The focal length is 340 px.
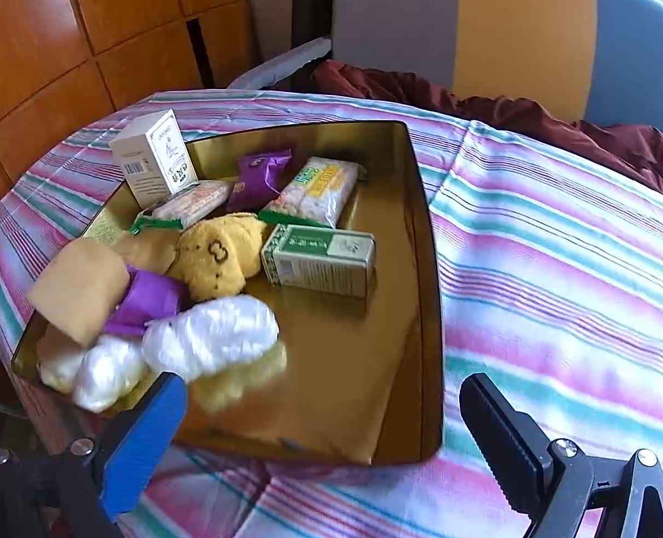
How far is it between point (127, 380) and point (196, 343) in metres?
0.056

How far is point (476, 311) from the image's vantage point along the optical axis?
210 mm

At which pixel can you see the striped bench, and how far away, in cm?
(525, 30), 58.7 cm

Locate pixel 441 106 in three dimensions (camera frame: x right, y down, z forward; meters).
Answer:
(0.166, -0.245, 0.449)

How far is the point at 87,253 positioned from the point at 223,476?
0.536 ft

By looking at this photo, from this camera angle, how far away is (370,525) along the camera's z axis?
133 millimetres

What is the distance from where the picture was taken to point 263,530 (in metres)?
0.134

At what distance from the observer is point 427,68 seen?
78.7cm

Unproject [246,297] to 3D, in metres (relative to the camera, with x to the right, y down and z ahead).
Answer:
(-0.049, 0.017, 0.190)

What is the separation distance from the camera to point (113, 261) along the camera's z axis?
0.184 meters

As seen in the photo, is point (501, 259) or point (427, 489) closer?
point (427, 489)

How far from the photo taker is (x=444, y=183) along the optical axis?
296mm

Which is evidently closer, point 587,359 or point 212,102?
point 587,359

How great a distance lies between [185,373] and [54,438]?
0.154 m

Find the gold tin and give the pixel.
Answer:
[425, 332]

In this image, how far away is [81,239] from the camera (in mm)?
189

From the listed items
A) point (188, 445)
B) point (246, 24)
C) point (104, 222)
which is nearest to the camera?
point (188, 445)

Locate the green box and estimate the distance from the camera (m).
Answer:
[321,253], 0.212 m

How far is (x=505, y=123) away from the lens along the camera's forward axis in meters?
0.383

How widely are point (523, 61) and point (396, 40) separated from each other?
1.152ft
